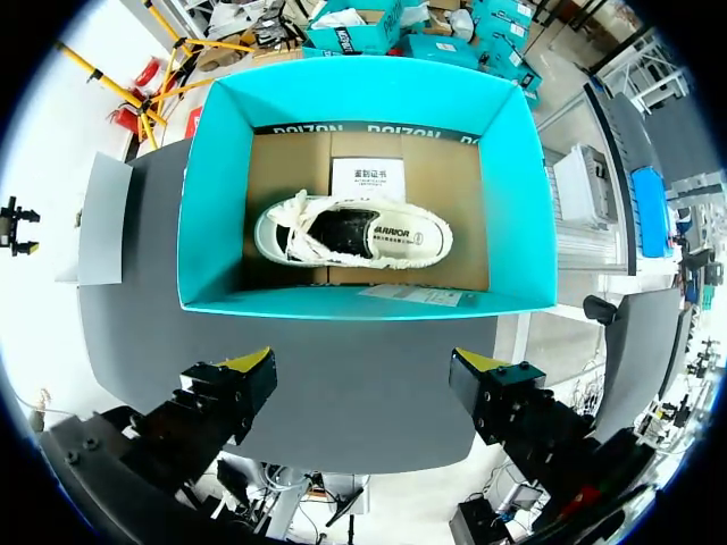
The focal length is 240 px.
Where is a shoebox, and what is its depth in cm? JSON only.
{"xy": [266, 144], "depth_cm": 33.9}
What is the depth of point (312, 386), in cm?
35.1
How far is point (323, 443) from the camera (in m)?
0.35
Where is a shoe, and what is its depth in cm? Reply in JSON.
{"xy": [303, 232], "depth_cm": 26.5}
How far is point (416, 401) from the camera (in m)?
0.35
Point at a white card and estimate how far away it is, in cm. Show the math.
Pixel: (357, 176)
Endpoints: (331, 176), (404, 180)
Size in pixels = √((404 - 331)² + (180 - 176)²) = 73 px
Actual size ≈ 11.2 cm
Distance from the camera = focal length · actual size / size in pixels = 240 · 11.2 / 73 = 36.8 cm
